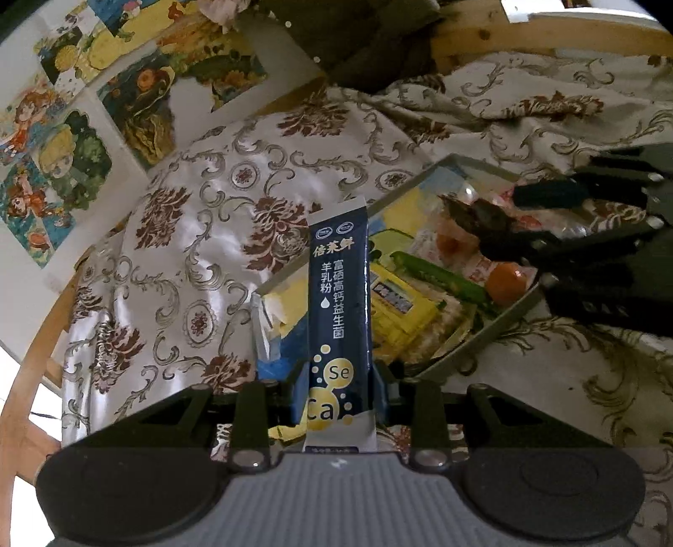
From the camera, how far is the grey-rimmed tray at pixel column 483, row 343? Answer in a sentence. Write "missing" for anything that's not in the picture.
Relative to the camera, the grey-rimmed tray at pixel column 483, row 343 sits at a depth of 9 inches.
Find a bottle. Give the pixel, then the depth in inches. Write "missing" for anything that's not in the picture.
missing
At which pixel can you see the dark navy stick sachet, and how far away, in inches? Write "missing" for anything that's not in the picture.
column 338, row 290, 7 inches
